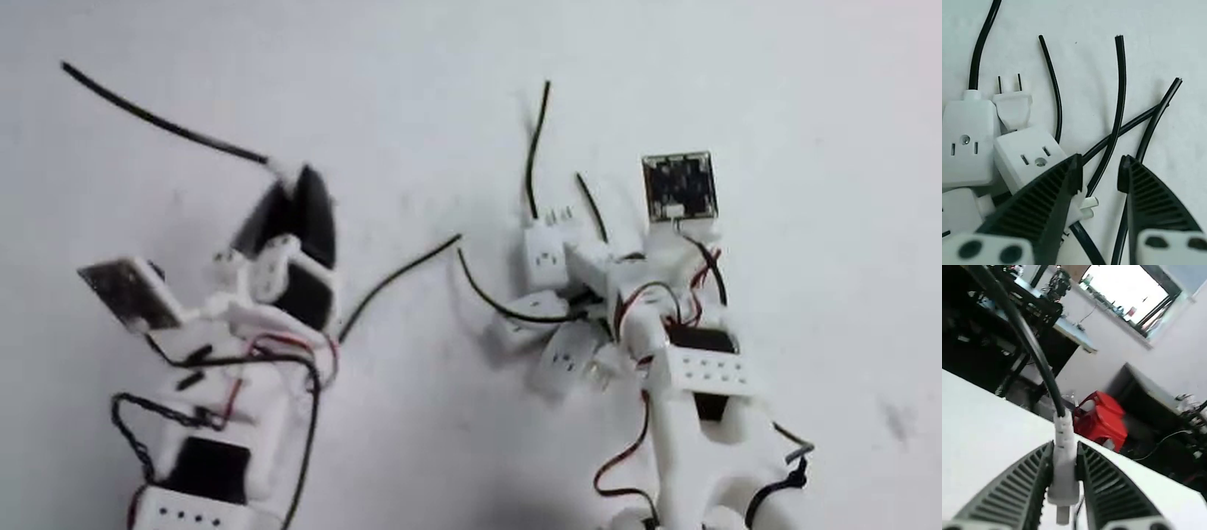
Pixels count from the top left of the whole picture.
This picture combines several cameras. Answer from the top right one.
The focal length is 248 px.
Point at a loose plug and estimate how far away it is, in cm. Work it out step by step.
Location: (1014, 109)
Edges: (996, 107), (1030, 95)
Apparent span = sqrt((1030 - 996)**2 + (107 - 95)**2) = 36 px
True span ~ 2.2 cm
Distance from the camera = focal length * true span / apparent span = 248 * 2.2 / 36 = 15.2 cm
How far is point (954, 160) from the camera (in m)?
0.134
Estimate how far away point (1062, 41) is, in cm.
17.9
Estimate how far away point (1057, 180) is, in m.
0.115
